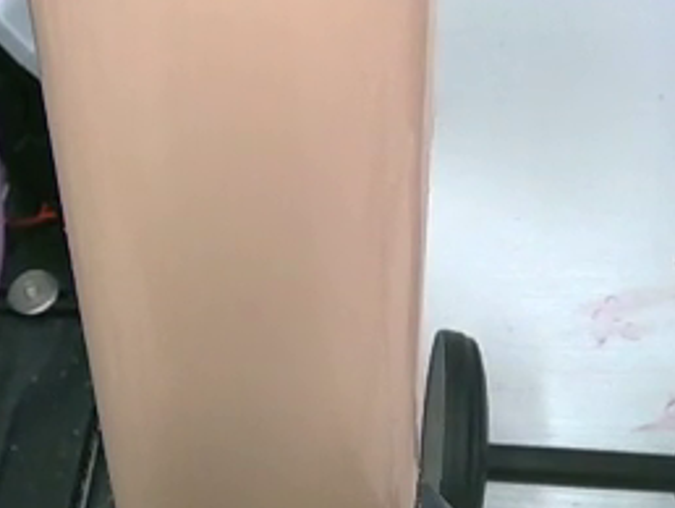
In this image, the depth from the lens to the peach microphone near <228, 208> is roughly 79 mm.
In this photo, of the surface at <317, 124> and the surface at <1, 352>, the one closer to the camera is the surface at <317, 124>.
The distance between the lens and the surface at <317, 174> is 80 mm.
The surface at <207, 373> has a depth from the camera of 86 mm.
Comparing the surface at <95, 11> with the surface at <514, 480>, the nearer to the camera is the surface at <95, 11>.
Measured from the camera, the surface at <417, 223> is 91 mm away.
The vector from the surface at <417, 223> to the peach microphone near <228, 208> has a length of 19 mm.
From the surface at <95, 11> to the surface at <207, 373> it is 30 mm.
